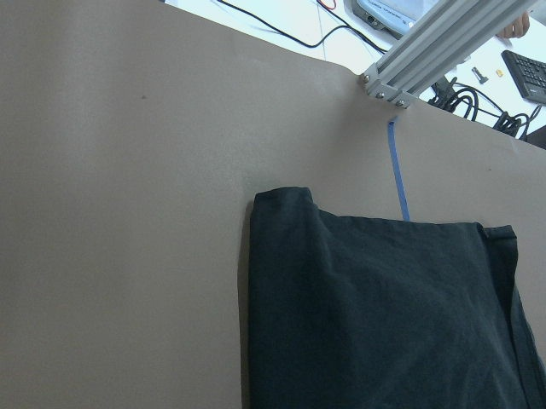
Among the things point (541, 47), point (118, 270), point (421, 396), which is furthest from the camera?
point (541, 47)

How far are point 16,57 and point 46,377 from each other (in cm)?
22.2

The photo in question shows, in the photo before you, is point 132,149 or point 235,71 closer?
point 132,149

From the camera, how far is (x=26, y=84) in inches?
11.07

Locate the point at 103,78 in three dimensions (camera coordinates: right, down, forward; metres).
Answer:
(-0.134, -0.101, 0.313)

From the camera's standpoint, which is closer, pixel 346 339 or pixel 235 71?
pixel 346 339

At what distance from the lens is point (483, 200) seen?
50.6 cm

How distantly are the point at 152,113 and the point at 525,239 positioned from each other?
1.594ft

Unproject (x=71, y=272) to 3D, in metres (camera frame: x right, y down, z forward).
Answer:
(-0.127, 0.041, 0.249)

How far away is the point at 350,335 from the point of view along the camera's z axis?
0.301 metres

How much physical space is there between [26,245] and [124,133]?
4.24 inches

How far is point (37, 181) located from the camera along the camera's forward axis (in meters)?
0.260

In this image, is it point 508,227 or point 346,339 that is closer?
point 346,339

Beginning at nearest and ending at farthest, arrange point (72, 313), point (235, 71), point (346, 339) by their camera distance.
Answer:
point (72, 313)
point (346, 339)
point (235, 71)

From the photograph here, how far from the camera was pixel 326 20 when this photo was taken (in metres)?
0.684

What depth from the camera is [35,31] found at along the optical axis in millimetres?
300

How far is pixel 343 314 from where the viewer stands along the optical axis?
0.304 metres

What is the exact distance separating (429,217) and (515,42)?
939 mm

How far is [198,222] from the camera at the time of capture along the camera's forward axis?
30.5 centimetres

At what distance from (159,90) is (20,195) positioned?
0.139 m

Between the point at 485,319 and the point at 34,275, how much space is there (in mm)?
403

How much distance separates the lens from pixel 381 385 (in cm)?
30.4

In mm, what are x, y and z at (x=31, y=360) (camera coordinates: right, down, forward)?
(-136, 87, 222)
